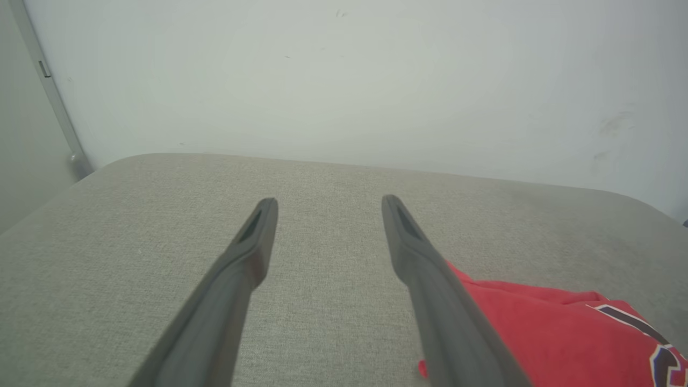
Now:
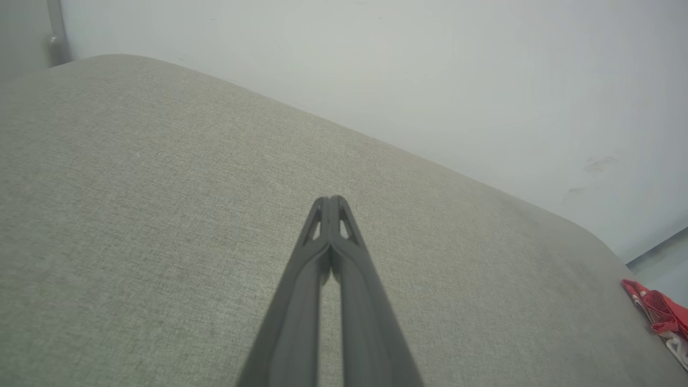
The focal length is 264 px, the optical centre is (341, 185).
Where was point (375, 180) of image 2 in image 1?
[365, 213]
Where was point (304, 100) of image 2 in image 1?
[297, 148]
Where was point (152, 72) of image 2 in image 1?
[151, 168]
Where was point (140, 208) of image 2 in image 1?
[144, 302]
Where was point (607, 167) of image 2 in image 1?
[624, 122]
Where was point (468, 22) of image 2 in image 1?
[425, 32]
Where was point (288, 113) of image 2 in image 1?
[277, 169]
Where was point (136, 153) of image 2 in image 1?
[139, 250]
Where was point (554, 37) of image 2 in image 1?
[516, 18]
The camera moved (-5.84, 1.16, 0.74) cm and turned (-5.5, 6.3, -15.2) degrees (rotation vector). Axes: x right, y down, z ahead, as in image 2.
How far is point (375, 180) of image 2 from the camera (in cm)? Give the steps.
In image 1: (365, 213)
Lens distortion: small
Without the rotation = (365, 213) rotated by (5.5, -6.3, 15.2) degrees = (331, 189)
Parallax in x = 331 − 375 = -44 px
Pixels from centre = 331 − 341 = -10 px
Depth = (focal length × move right − pixels from centre × move ahead) / parallax = (264 × (-5.84) − (-10) × 0.74) / (-44) = (-1541.76 − (-7.4)) / (-44) = -1534.36 / (-44) = 34.9 cm
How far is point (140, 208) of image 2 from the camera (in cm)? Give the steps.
In image 1: (144, 302)
Lens distortion: small
Without the rotation = (144, 302) rotated by (5.5, -6.3, 15.2) degrees = (78, 220)
Parallax in x = 78 − 140 = -62 px
Pixels from centre = 78 − 341 = -263 px
Depth = (focal length × move right − pixels from centre × move ahead) / parallax = (264 × (-5.84) − (-263) × 0.74) / (-62) = (-1541.76 − (-194.62)) / (-62) = -1347.14 / (-62) = 21.7 cm
